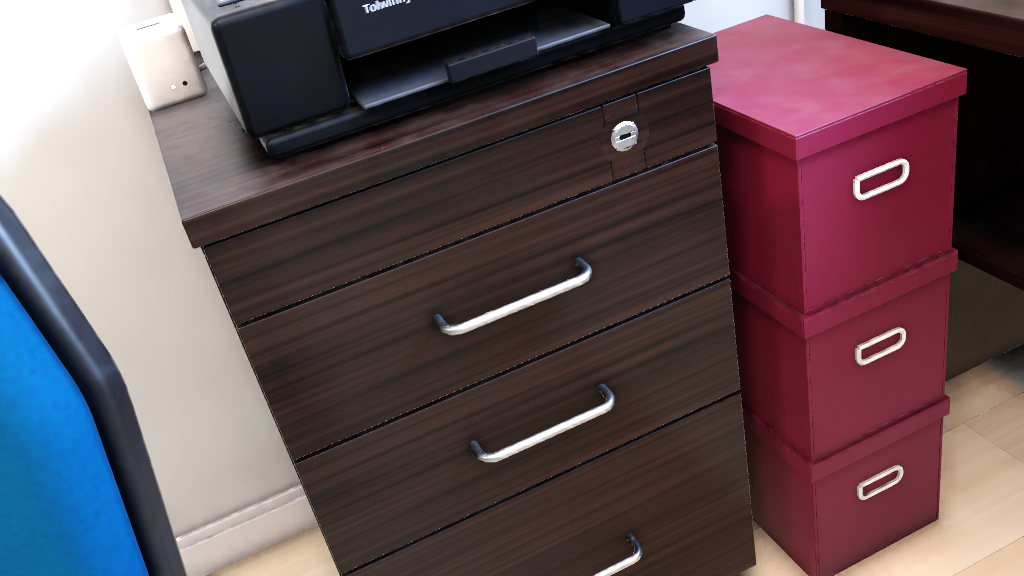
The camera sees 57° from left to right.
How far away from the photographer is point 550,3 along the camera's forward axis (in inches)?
35.42

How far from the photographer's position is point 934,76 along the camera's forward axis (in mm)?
893

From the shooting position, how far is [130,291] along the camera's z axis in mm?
1171

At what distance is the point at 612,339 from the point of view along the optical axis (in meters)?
0.91

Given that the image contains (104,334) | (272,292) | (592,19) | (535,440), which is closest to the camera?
(272,292)

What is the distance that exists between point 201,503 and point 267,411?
0.17m

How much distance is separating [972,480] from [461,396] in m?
0.77

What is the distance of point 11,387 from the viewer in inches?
16.69

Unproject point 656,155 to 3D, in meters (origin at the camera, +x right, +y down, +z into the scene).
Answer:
(0.130, -0.119, 0.845)

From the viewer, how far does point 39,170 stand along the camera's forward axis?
3.517 ft

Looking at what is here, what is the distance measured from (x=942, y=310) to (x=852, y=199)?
0.716 ft

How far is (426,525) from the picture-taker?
0.92 metres

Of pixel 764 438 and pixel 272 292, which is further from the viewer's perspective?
pixel 764 438

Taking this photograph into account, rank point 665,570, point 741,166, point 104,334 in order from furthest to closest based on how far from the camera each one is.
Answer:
1. point 104,334
2. point 665,570
3. point 741,166

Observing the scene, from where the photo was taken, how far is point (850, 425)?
105.1 cm

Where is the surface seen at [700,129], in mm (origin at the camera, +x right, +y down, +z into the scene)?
(171, -143, 852)

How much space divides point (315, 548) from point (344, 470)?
0.59m

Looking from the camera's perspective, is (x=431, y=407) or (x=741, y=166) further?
(x=741, y=166)

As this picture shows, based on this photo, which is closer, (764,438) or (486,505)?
(486,505)

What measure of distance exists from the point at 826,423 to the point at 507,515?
36.7 cm

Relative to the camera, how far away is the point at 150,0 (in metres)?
1.05

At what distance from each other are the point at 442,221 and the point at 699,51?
0.27 metres

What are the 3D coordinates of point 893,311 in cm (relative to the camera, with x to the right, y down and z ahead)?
(40.5, 2.5, 100.0)
